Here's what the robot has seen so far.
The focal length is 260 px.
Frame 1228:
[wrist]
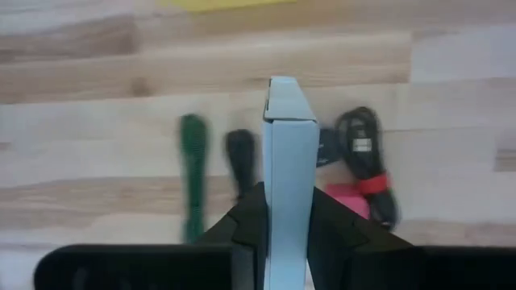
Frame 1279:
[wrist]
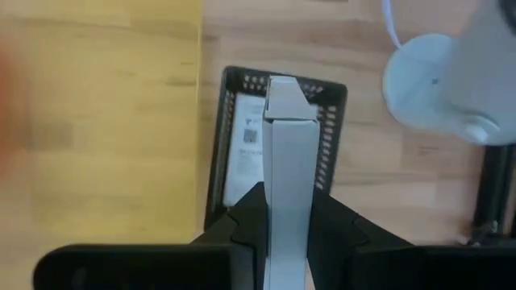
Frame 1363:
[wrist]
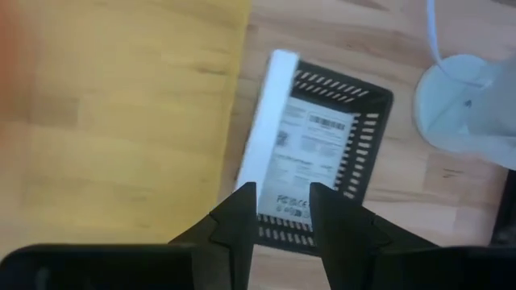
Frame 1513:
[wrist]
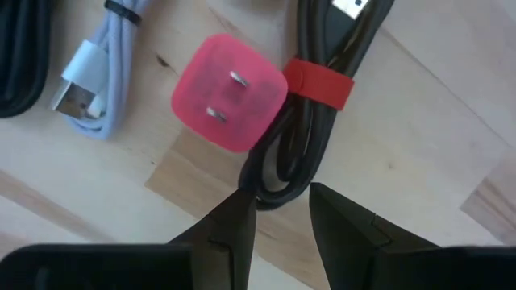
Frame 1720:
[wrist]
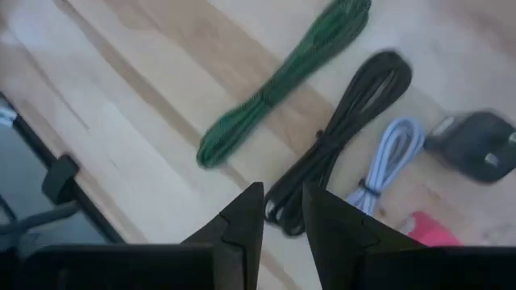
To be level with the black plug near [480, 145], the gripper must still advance 30 mm.
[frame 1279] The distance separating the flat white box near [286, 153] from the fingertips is 37 mm.
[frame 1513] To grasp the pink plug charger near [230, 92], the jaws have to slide left.
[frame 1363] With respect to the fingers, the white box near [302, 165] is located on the right.
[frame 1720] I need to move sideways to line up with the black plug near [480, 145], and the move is 104 mm right.
